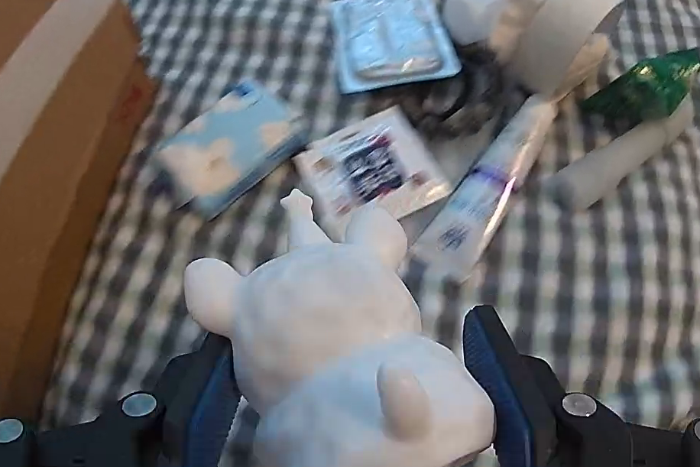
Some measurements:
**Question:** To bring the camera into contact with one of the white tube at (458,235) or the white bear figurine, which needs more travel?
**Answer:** The white tube

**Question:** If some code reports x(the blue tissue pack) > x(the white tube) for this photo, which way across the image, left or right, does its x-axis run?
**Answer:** Left

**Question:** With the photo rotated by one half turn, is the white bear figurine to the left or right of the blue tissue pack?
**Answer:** Left

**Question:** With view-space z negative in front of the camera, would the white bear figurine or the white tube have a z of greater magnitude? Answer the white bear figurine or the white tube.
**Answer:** The white tube

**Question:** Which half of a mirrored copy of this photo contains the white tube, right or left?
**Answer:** Left

